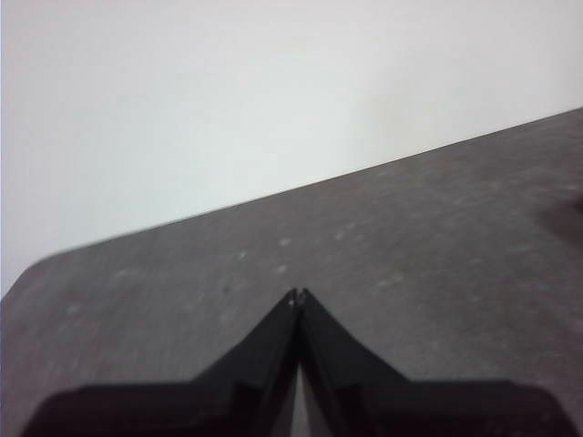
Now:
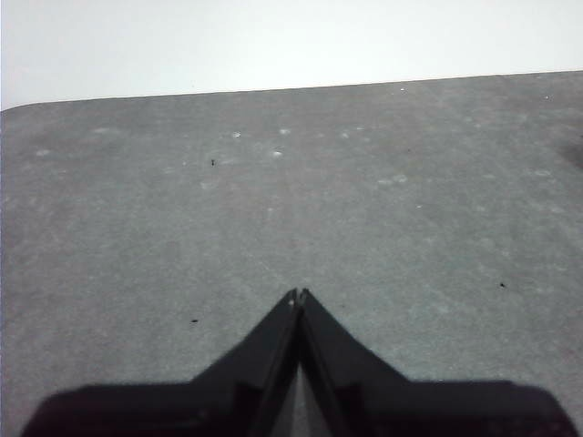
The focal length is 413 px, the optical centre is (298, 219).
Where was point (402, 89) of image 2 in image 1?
[382, 174]
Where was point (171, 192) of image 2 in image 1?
[198, 332]
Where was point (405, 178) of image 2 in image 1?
[402, 276]
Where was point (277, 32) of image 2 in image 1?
[261, 149]
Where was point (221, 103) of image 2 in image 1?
[224, 220]
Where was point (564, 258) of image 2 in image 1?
[556, 340]
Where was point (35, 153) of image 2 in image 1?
[69, 311]
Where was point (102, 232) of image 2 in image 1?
hidden
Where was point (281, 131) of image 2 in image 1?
[283, 242]
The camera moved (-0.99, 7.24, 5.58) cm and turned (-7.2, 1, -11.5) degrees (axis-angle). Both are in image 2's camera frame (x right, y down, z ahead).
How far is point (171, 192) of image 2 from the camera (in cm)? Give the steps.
In image 1: (198, 332)
Lens distortion: small
Without the rotation = (198, 332) rotated by (7.2, -1, 11.5) degrees = (178, 256)
Disparity in y = 256 - 192 = 64 px
Pixels from centre = 256 - 219 = 37 px
Depth = (focal length · move down - pixels from centre · move ahead) / disparity = (413 · 7.24 - 37 · 5.58) / 64 = (2990.12 - 206.46) / 64 = 2783.66 / 64 = 43.5 cm
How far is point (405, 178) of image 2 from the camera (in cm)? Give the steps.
In image 1: (402, 276)
Lens distortion: small
Without the rotation = (402, 276) rotated by (7.2, -1, 11.5) degrees = (385, 242)
Disparity in y = 242 - 178 = 64 px
Pixels from centre = 242 - 219 = 23 px
Depth = (focal length · move down - pixels from centre · move ahead) / disparity = (413 · 7.24 - 23 · 5.58) / 64 = (2990.12 - 128.34) / 64 = 2861.78 / 64 = 44.7 cm
